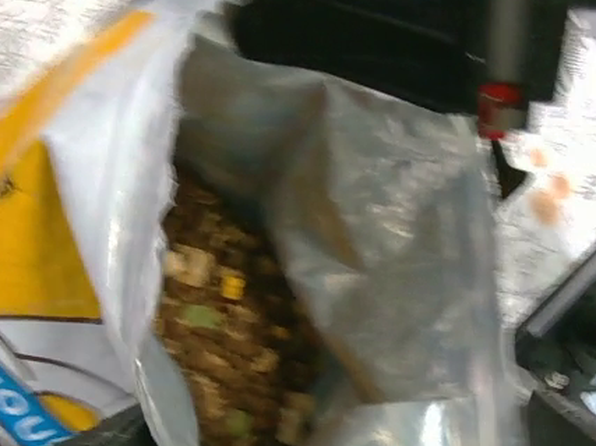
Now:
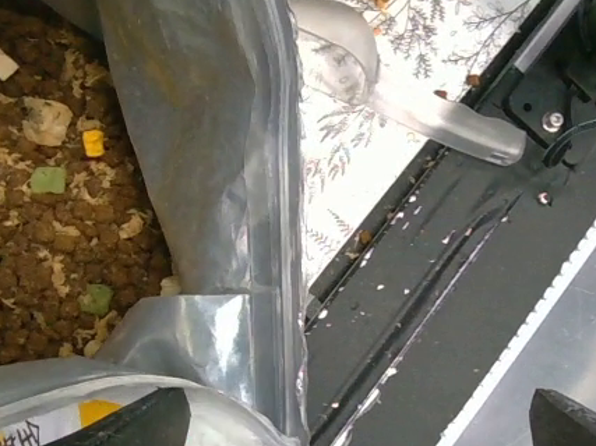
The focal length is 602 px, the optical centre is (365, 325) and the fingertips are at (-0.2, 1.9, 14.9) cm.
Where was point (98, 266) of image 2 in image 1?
[242, 395]
